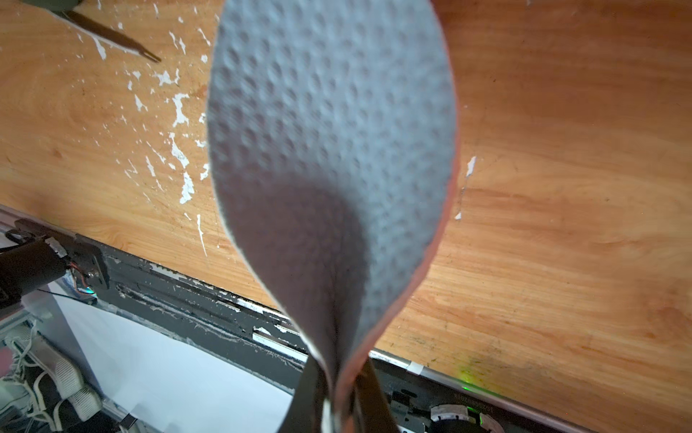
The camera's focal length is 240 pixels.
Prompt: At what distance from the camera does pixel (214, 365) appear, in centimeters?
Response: 36.6 cm

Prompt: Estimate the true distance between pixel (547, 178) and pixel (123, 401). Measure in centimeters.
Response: 88.7 cm

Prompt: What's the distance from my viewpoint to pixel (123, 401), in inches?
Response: 22.7 in

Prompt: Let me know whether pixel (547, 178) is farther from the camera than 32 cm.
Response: No

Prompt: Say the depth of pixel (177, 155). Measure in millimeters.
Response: 239 mm

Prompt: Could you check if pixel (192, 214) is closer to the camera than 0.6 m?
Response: Yes

